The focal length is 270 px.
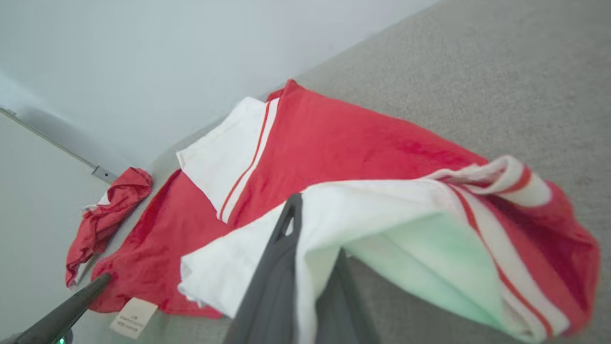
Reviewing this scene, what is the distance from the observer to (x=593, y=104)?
0.128 m

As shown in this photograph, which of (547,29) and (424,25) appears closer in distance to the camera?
(547,29)

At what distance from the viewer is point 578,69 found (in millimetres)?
142

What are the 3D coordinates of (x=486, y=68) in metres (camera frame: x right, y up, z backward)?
(0.126, 0.072, -0.178)

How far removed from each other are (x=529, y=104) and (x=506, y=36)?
2.89 inches

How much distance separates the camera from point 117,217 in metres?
0.442

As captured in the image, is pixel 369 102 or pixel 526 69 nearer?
pixel 526 69

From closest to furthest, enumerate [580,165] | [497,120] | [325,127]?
1. [580,165]
2. [497,120]
3. [325,127]

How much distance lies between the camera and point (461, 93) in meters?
0.179

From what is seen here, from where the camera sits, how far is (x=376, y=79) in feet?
0.816

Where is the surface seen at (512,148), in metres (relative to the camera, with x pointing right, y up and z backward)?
(0.112, 0.012, -0.139)

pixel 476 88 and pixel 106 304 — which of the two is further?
pixel 106 304

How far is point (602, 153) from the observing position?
0.116 meters

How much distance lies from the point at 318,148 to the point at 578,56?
6.81 inches

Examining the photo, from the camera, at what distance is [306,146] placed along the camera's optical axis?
21.6 centimetres

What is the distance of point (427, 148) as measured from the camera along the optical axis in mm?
153

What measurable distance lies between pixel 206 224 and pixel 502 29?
298 mm

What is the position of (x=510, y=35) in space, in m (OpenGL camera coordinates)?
(0.150, 0.100, -0.184)

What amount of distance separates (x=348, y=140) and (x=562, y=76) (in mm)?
132

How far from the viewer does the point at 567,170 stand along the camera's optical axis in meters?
0.120

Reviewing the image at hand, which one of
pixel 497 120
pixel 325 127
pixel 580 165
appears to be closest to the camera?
pixel 580 165

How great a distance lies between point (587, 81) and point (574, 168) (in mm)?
58

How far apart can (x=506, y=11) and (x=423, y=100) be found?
4.16 inches
